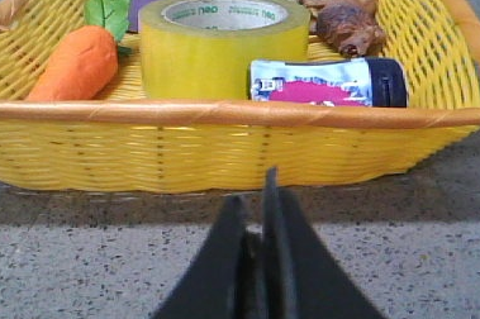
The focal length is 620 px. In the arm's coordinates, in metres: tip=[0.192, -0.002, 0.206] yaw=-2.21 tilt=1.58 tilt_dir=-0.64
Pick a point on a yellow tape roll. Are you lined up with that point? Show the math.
Yellow tape roll: at (199, 38)
Spot straight below the gripper: below the picture
Error right in the picture ≈ -0.035 m
Error up in the picture ≈ 0.240 m
Picture right, in the arm's axes = (cos(yaw), sin(yaw)) = (cos(-2.21), sin(-2.21)) = (-0.597, -0.803)
Picture up, in the arm's axes = (-sin(yaw), cos(yaw)) = (0.803, -0.597)
Move = error right · picture right + error up · picture up = -0.035 · (-0.597, -0.803) + 0.240 · (0.803, -0.597) = (0.214, -0.115) m
Goal = tip + move = (0.192, -0.002) + (0.214, -0.115) = (0.406, -0.117) m
Distance to move = √(0.214² + (-0.115)²) = 0.243 m
Lined up (within 0.02 m)? 0.243 ≥ 0.02, so no
